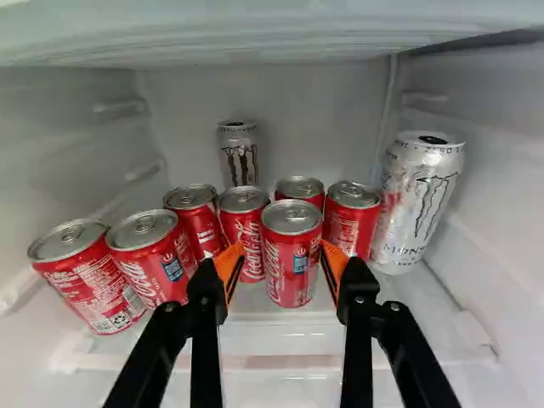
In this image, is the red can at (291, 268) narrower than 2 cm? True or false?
False.
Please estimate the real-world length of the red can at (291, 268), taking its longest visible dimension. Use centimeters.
I'd put the red can at (291, 268) at 10.4 cm.
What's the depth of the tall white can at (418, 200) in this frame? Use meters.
It's about 0.189 m away.
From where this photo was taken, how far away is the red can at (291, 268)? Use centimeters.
17.7 cm from the camera.
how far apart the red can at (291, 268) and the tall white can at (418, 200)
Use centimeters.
Roughly 13.4 cm in a straight line.
